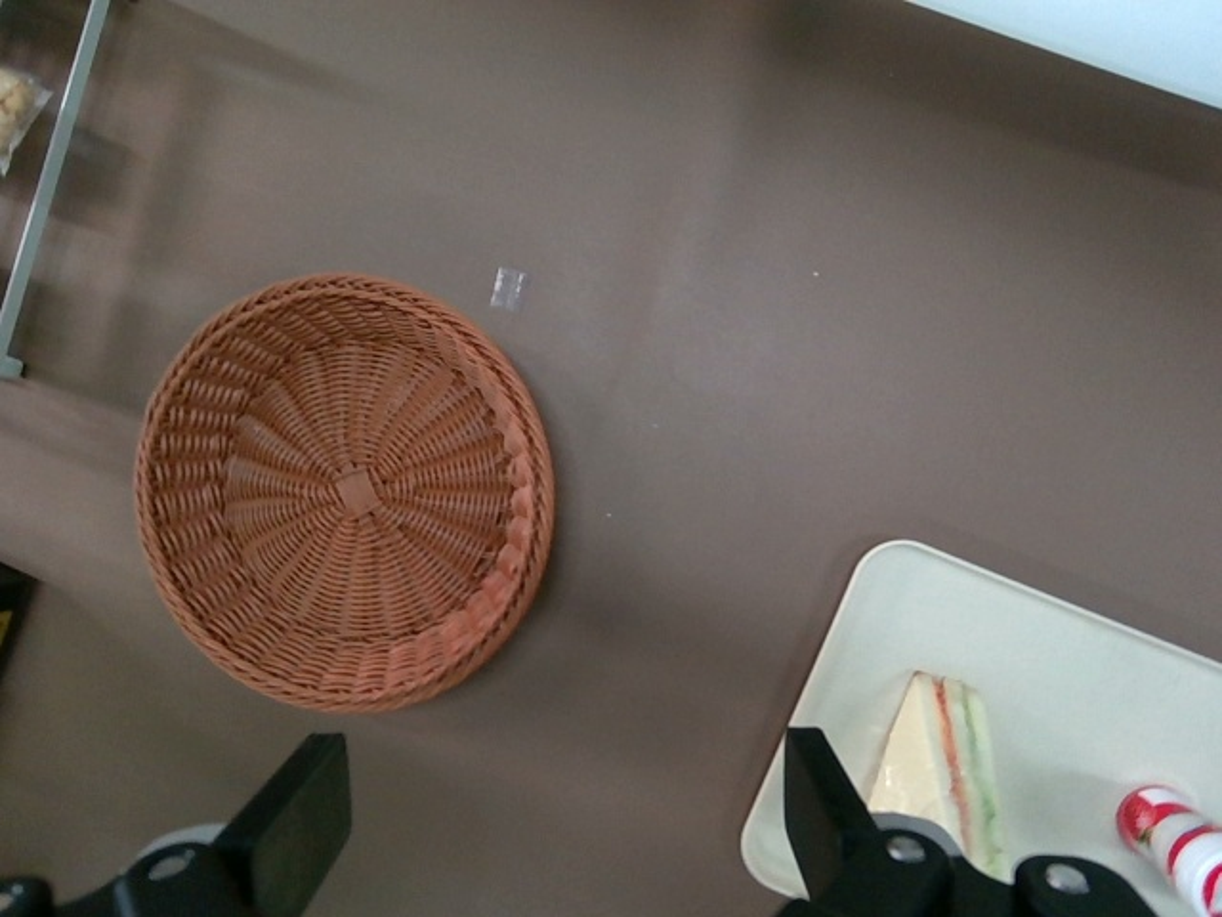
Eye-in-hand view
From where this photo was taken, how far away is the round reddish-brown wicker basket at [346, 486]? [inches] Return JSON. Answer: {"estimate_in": 21.0}
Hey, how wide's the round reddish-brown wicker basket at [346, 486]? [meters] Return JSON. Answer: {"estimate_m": 0.289}
